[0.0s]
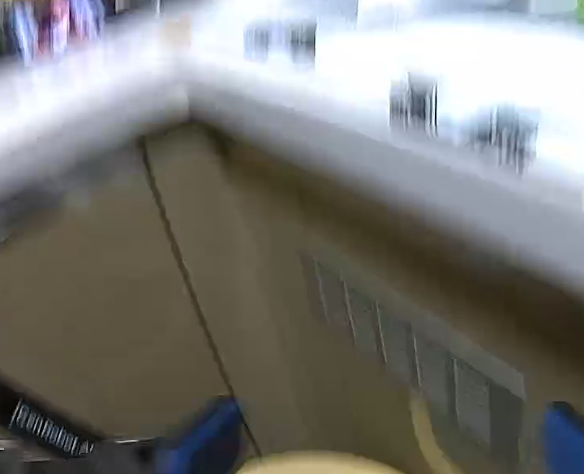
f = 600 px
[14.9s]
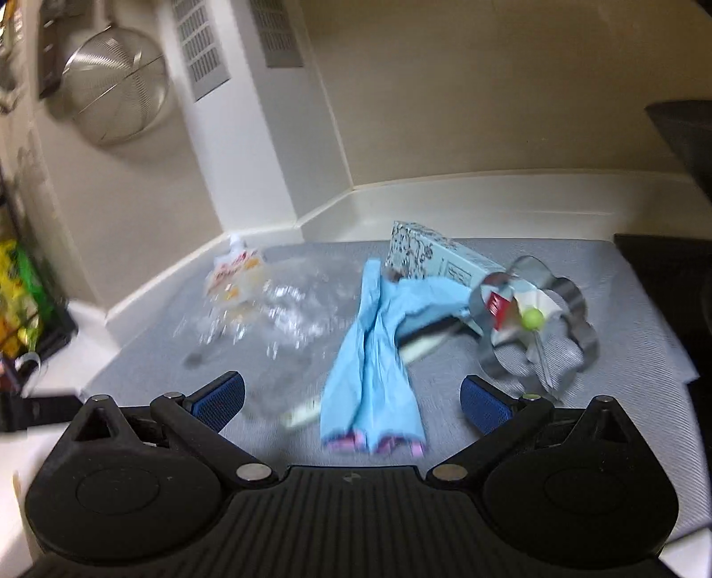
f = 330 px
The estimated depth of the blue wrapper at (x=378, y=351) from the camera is 0.178 m.
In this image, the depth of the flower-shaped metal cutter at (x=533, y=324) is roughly 0.160 m.
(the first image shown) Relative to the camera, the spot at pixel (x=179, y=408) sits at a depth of 0.604 m.
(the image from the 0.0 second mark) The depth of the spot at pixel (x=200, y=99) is 0.464 m.
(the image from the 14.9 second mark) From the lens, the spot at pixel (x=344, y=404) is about 0.157 m away.
